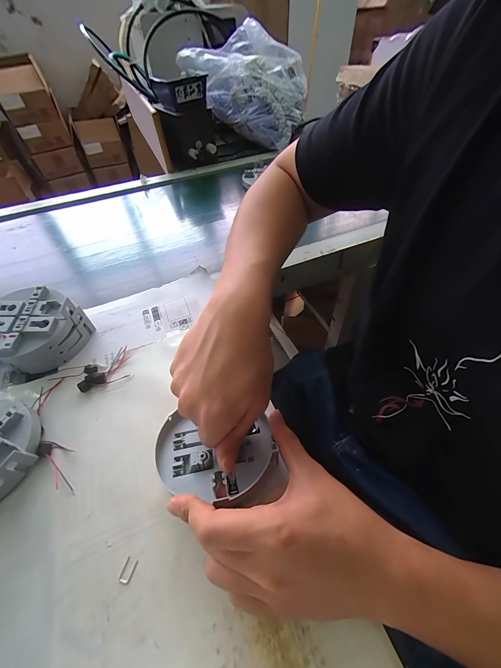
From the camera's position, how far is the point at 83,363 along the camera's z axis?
349 millimetres

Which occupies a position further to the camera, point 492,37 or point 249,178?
point 249,178

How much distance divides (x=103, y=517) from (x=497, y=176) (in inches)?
15.27

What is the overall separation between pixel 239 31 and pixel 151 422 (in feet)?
3.592

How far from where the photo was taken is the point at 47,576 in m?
0.221

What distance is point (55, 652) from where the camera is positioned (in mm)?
196

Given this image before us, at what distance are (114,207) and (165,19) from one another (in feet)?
2.086

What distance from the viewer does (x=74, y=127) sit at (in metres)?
1.855

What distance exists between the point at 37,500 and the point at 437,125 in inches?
17.51

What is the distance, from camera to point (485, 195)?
0.590ft

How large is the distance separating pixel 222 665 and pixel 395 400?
26.2 cm

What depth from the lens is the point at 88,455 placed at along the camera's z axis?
0.909 ft

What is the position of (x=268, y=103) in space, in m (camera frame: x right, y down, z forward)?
(0.048, -0.623, 0.745)

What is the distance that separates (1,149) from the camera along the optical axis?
69.95 inches

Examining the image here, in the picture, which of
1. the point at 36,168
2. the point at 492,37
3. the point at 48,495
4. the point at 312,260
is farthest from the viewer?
the point at 36,168

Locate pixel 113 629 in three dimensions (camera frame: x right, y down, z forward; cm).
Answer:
(-9.8, 21.1, 20.3)

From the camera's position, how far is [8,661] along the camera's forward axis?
0.634ft

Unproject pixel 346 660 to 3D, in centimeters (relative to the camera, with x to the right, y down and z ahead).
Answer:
(6.3, 21.5, 18.7)

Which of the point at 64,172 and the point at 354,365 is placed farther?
the point at 64,172

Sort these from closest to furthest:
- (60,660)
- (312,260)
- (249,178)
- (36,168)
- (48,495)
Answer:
(60,660) → (48,495) → (312,260) → (249,178) → (36,168)

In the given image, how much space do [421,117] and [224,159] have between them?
0.666 meters

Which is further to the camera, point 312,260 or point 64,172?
point 64,172

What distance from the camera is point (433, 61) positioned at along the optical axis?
0.193m
